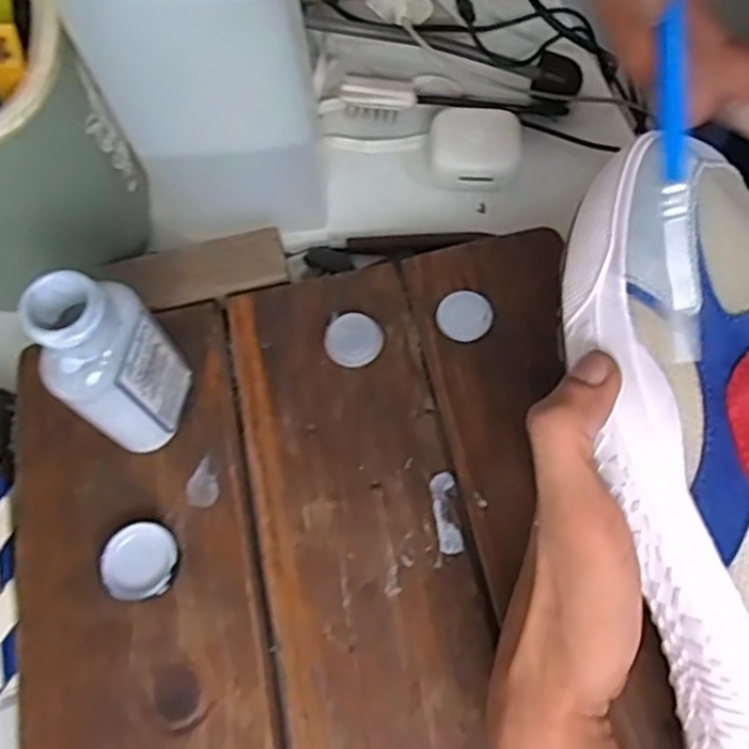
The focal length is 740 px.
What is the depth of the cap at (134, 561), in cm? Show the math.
Endpoints: (140, 520), (140, 601)
Real size ≈ 3.4 cm
Size in the image = 601 - 520 = 81 px
Depth = focal length · real size / size in the image = 740 · 3.4 / 81 = 31.1 cm
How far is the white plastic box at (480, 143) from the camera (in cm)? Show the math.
Endpoints: (427, 148), (522, 148)
Real size ≈ 5.8 cm
Size in the image = 522 - 427 = 95 px
Depth = focal length · real size / size in the image = 740 · 5.8 / 95 = 45.2 cm
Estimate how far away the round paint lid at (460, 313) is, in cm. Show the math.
Endpoints: (434, 316), (493, 316)
Real size ≈ 3.0 cm
Size in the image = 493 - 434 = 59 px
Depth = focal length · real size / size in the image = 740 · 3.0 / 59 = 37.6 cm
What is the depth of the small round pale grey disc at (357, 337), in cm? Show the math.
Endpoints: (323, 340), (384, 340)
Real size ≈ 3.0 cm
Size in the image = 384 - 323 = 61 px
Depth = focal length · real size / size in the image = 740 · 3.0 / 61 = 36.4 cm
